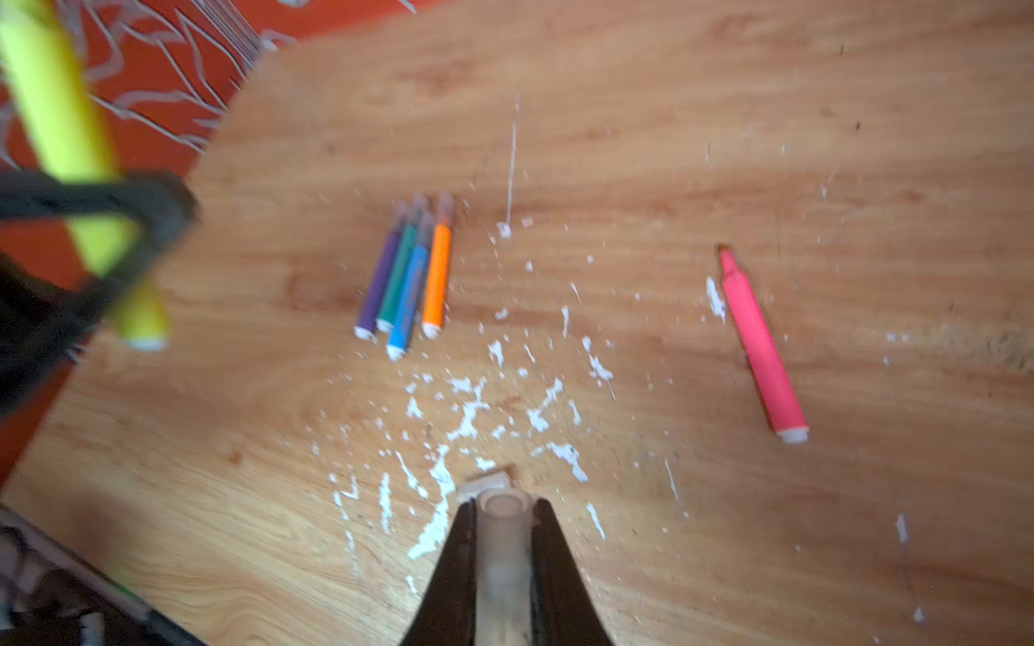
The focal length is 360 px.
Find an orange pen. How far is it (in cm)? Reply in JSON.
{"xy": [447, 205], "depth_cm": 35.2}
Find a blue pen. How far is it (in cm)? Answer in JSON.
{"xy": [421, 252], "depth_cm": 33.5}
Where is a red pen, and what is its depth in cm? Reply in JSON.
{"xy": [762, 353], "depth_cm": 21.6}
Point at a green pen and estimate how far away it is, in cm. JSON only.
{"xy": [393, 294], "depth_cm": 32.5}
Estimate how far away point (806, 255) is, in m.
0.24
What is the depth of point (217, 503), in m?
0.32
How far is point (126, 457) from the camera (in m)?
0.38
